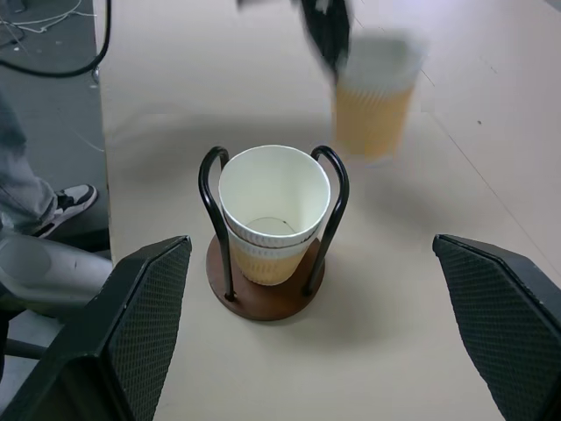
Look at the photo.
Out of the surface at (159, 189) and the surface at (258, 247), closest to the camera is the surface at (258, 247).
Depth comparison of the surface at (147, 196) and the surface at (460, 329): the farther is the surface at (147, 196).
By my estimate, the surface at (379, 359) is 27.8 cm from the camera.
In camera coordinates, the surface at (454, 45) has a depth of 54.1 cm.
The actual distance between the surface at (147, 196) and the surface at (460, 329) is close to 30.8 cm.
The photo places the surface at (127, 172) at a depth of 35.3 cm.
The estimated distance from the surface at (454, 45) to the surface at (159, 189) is 50.5 cm.
